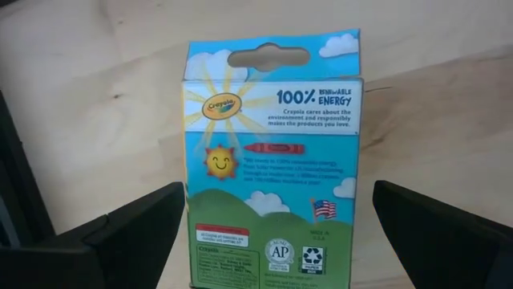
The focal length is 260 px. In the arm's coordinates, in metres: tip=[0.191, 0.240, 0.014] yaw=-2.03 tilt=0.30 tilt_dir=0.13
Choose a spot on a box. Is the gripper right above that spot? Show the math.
Box: pixel (272, 160)
Where the gripper would land: (282, 192)
Offset right in the picture ≈ -0.002 m
Offset up in the picture ≈ 0.016 m
Picture right, in the arm's axes = (cos(yaw), sin(yaw)) = (cos(-2.03), sin(-2.03)) = (-0.443, -0.896)
Picture up, in the arm's axes = (-sin(yaw), cos(yaw)) = (0.896, -0.443)
Move = offset right × picture right + offset up × picture up = -0.002 × (-0.443, -0.896) + 0.016 × (0.896, -0.443) = (0.015, -0.005) m
New position = tip + move = (0.191, 0.240) + (0.015, -0.005) = (0.206, 0.235) m
Distance to move = √(0.015² + (-0.005)²) = 0.016 m
Lined up (within 0.02 m)? 0.016 < 0.02, so yes
